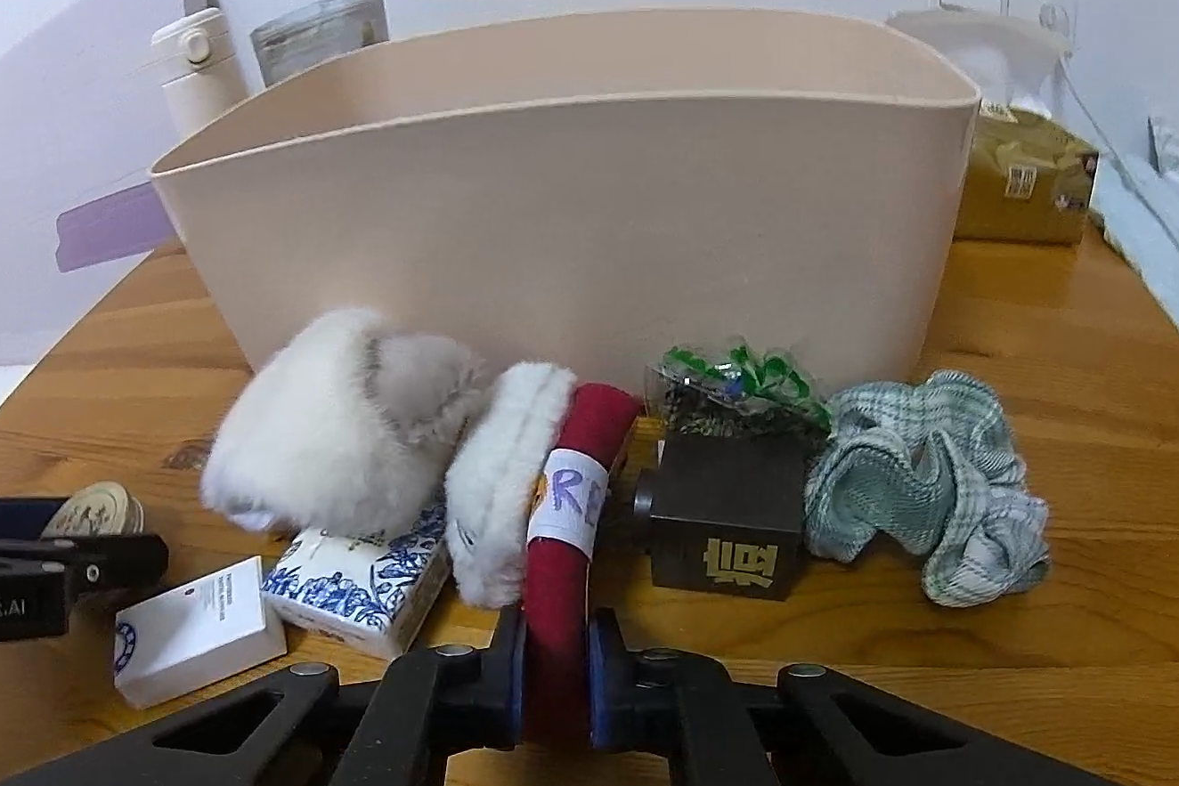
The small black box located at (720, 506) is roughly 4.4 centimetres across.
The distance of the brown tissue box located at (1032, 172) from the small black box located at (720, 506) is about 29.7 centimetres.
